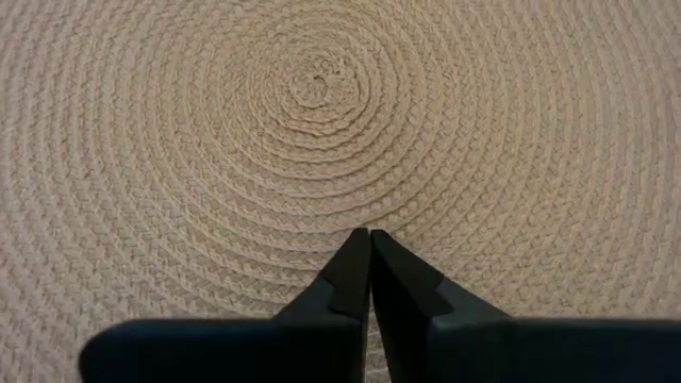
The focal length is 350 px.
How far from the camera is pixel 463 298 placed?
0.215ft

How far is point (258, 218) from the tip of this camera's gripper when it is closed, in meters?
0.048

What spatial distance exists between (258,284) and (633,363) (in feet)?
0.364

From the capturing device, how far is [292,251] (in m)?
0.130

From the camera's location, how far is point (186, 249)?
13.1 centimetres

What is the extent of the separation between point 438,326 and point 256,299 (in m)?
0.086

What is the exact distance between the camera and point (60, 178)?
12.1 centimetres

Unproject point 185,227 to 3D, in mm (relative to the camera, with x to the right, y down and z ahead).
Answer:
(-59, 14, 132)

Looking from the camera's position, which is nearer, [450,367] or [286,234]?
[450,367]

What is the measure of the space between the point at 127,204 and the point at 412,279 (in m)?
0.112

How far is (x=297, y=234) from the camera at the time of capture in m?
0.131

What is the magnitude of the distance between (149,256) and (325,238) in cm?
6.6

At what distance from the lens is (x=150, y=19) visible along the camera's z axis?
13.1 cm

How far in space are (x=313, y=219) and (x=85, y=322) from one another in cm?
8.5

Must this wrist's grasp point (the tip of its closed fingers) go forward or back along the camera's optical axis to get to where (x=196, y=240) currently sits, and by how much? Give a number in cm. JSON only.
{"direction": "forward", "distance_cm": 2.2}

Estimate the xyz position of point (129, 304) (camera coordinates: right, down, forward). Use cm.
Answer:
(-7.7, 4.1, 12.4)

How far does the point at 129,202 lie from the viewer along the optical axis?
0.130m

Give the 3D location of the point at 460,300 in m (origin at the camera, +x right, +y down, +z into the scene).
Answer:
(0.022, 0.020, 0.064)

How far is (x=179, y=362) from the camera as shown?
3.5cm

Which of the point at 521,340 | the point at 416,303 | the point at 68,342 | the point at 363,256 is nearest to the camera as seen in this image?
the point at 521,340

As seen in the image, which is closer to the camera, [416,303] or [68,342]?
[416,303]

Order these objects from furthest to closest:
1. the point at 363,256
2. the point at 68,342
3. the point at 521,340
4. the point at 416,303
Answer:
the point at 68,342
the point at 363,256
the point at 416,303
the point at 521,340

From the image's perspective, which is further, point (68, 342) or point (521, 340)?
point (68, 342)

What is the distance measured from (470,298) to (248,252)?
0.088 meters

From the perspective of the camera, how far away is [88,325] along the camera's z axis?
4.65 inches

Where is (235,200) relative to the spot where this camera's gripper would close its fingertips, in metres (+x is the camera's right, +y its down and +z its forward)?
(-0.051, -0.015, 0.023)
